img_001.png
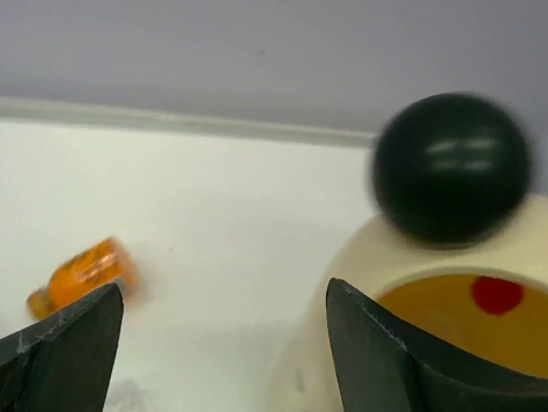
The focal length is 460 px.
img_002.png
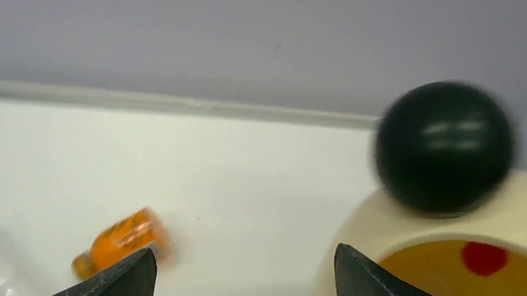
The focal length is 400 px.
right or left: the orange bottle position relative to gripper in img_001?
left
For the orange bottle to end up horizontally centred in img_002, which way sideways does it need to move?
right
